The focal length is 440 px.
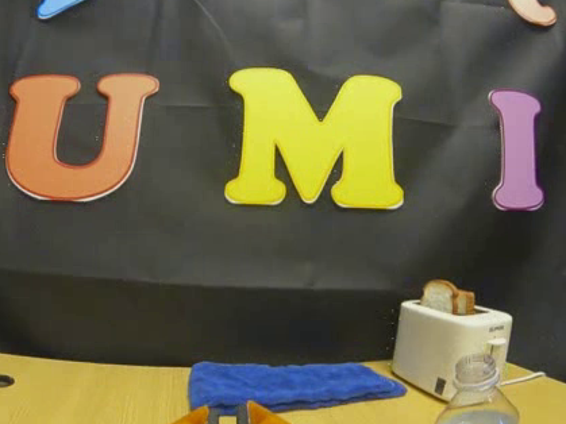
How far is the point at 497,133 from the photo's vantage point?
0.811m

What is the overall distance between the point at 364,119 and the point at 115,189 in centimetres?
48.0

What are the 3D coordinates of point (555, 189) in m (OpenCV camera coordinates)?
(0.618, -0.064, 0.829)

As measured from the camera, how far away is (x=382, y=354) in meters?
0.769

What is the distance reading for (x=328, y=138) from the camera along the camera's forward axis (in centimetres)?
77.7

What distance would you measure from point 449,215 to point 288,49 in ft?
1.557

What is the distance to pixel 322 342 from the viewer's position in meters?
0.745

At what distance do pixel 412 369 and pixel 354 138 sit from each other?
0.473m

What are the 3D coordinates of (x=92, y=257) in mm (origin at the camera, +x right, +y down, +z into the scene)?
(-329, 88, 691)

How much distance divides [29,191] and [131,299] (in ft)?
0.982

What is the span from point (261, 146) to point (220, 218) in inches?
6.39

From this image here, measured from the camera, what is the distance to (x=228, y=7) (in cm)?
79.2

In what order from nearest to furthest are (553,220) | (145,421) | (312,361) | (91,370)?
(145,421) < (91,370) < (312,361) < (553,220)

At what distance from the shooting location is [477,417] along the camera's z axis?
23.0 cm

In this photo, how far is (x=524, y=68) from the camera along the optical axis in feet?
2.762

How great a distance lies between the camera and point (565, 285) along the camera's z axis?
824mm

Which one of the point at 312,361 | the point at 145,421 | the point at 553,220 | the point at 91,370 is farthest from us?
the point at 553,220

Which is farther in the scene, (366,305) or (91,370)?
(366,305)

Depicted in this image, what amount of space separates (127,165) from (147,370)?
416mm

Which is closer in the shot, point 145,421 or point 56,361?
point 145,421

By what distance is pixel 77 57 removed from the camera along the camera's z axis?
0.743m

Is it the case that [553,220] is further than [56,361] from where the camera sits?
Yes

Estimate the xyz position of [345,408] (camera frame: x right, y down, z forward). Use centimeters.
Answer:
(10.0, 32.4, 56.9)
